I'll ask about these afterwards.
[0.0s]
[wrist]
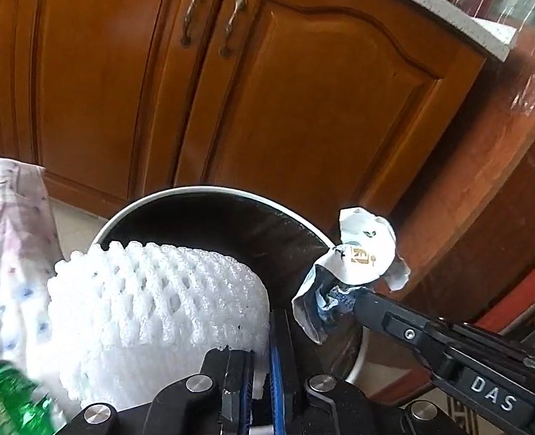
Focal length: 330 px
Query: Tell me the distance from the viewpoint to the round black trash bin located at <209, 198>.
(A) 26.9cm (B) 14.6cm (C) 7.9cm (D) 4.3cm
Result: (A)
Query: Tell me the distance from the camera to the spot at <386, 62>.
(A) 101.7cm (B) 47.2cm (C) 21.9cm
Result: (B)
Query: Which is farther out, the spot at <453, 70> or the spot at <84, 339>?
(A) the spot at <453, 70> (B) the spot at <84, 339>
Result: (A)
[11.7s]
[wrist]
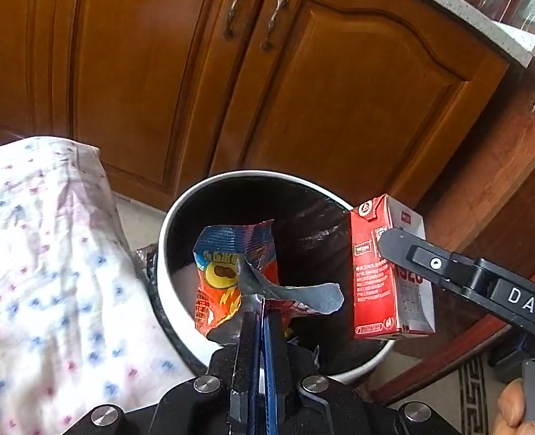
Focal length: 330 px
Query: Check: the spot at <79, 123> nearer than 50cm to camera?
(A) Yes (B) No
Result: (B)
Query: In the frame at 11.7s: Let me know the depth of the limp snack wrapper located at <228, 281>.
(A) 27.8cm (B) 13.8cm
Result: (B)
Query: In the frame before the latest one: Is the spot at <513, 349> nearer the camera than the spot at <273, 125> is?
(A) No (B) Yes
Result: (B)
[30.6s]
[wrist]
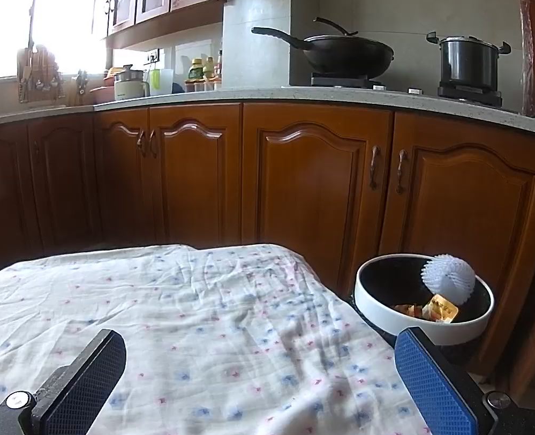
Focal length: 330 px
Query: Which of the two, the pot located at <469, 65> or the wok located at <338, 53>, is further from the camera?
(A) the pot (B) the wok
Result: (B)
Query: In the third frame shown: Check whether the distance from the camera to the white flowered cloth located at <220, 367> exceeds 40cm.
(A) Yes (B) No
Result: (B)
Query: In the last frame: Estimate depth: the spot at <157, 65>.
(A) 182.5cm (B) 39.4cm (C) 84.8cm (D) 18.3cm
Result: (A)
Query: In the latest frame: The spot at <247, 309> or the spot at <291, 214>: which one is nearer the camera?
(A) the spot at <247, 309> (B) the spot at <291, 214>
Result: (A)
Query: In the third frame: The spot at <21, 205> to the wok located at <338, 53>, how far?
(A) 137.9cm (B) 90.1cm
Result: (A)
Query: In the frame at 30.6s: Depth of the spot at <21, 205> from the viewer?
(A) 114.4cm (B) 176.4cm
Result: (A)
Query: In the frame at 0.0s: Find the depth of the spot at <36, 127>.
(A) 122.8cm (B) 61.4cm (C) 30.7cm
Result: (B)
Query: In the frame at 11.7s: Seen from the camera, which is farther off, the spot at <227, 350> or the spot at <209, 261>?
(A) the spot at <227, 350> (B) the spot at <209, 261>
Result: (B)
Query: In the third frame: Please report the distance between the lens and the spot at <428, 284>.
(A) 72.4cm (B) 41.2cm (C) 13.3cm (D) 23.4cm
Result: (B)
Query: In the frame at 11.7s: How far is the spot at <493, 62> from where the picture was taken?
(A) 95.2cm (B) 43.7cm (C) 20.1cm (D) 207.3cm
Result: (B)
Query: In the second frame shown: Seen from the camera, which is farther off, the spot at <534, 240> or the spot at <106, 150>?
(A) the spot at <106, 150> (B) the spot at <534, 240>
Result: (A)
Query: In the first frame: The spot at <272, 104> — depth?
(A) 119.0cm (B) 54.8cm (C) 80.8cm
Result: (B)
